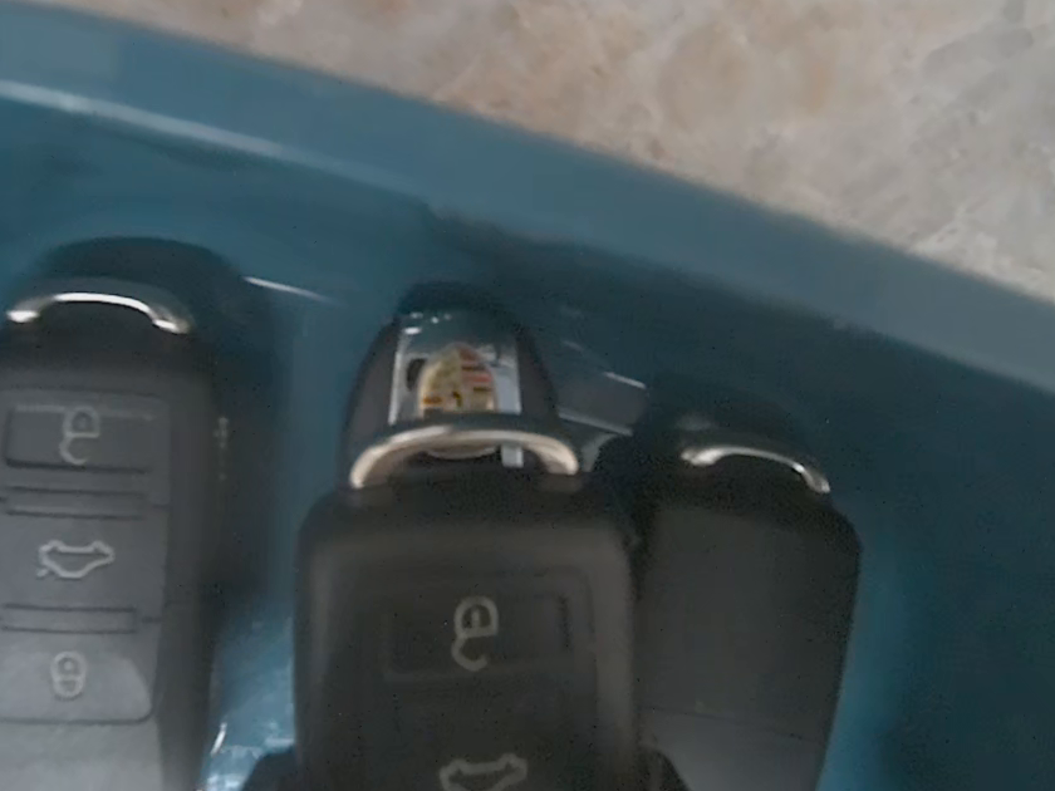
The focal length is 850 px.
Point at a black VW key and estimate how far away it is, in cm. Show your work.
Location: (464, 624)
Edges: (295, 715), (632, 715)
Size in the image = 632 - 295 = 337 px
Actual size ≈ 3.3 cm
Distance from the camera = focal length · actual size / size in the image = 850 · 3.3 / 337 = 8.3 cm
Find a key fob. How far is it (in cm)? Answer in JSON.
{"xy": [79, 477], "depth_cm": 10.1}
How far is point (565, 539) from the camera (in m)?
0.085
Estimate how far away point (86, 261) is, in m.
0.108
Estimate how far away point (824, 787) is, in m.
0.127
